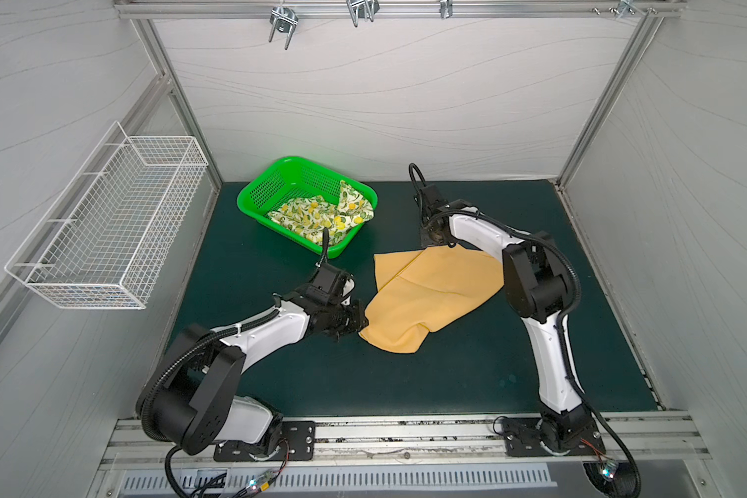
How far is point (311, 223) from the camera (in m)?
1.043
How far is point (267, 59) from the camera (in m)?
0.934
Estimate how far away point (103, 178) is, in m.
0.700
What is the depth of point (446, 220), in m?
0.781
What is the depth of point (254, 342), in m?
0.500
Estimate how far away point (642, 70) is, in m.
0.926
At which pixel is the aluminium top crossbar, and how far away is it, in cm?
(587, 7), 81.9 cm
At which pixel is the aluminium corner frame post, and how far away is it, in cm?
(641, 39), 89.0 cm
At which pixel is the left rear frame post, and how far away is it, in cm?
(159, 57), 90.2 cm
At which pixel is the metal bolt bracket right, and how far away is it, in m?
(627, 2), 0.786 m
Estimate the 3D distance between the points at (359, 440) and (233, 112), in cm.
91.3
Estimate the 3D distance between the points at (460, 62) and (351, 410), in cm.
88.6
